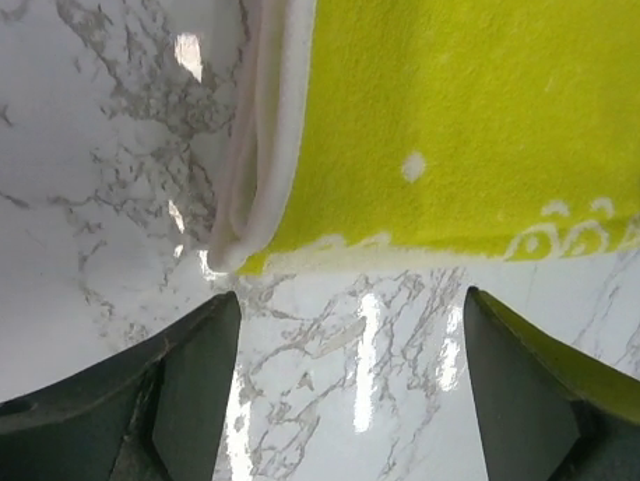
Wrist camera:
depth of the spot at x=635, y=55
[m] Approx. 0.204m.
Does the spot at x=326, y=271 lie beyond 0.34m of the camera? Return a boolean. False
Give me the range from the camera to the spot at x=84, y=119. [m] Approx. 0.135m.
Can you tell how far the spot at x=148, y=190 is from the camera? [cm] Approx. 15.1cm.
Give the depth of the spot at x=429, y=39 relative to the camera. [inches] Approx. 6.0in.
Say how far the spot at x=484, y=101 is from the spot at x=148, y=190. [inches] Approx. 4.2in.
